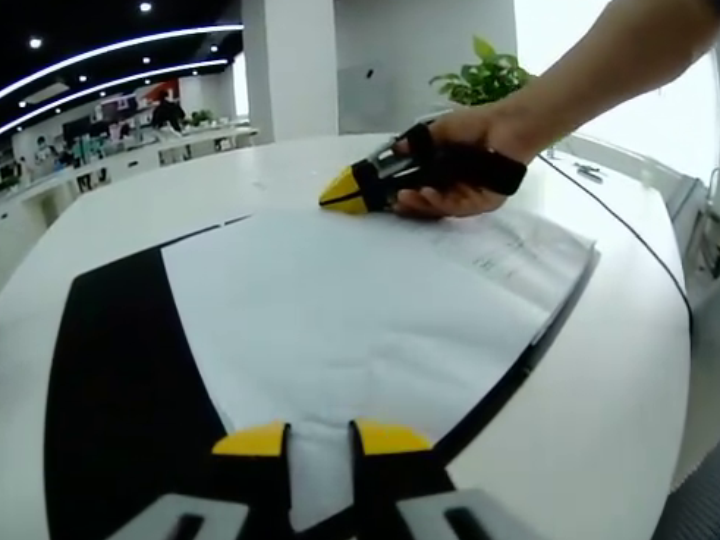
Report the depth value at the spot at pixel <559, 212>. A rough figure will do.
Answer: Roughly 40cm.
quick q: the spot at pixel <364, 187> farther from cam than the spot at pixel <135, 116>? (Y/N)
Answer: N
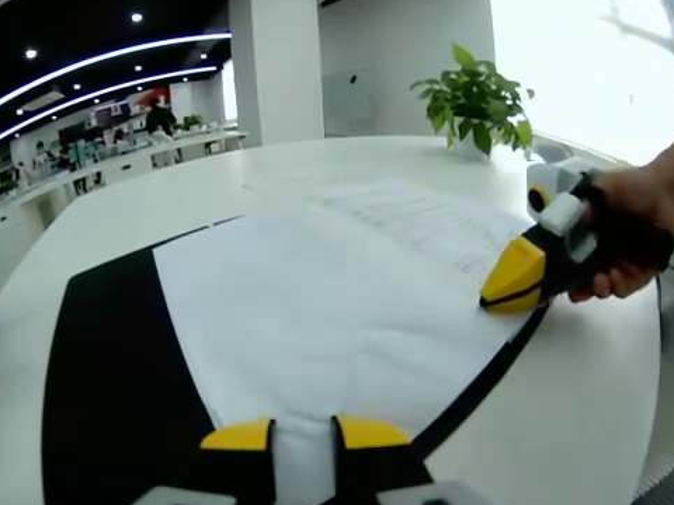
Report the depth value at the spot at pixel <304, 69>. A rough figure will do.
Answer: Roughly 261cm.
quick q: the spot at pixel <301, 316> farther from cam than the spot at pixel <427, 219>? (Y/N)
Answer: N
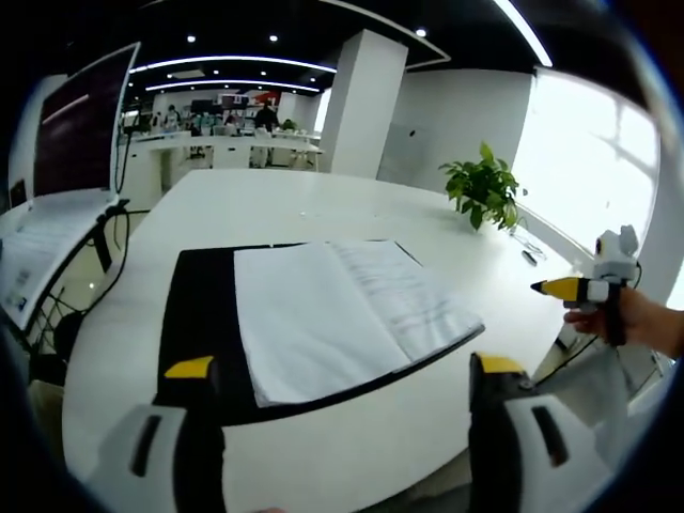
Report the depth value at the spot at pixel <265, 159>. A rough figure will do.
Answer: Roughly 415cm.
quick q: the spot at pixel <456, 359> farther from cam than the spot at pixel <232, 156>? (Y/N)
Answer: N
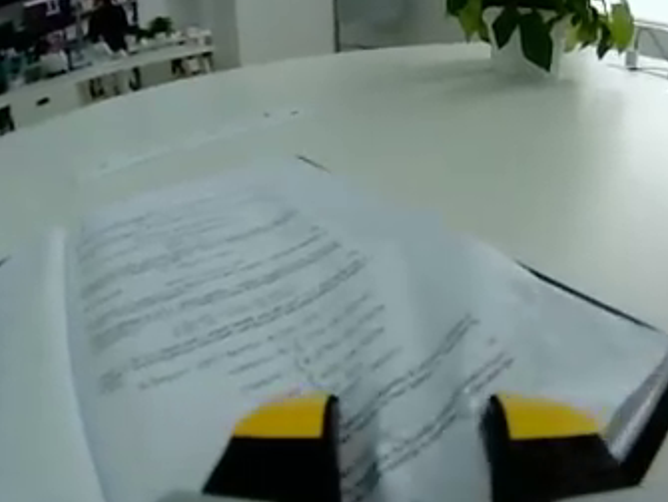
Report the depth value at the spot at pixel <272, 18>. A rough figure will do.
Answer: Roughly 248cm.
quick q: the spot at pixel <278, 267> farther from cam than the spot at pixel <176, 481>? (Y/N)
Answer: Y
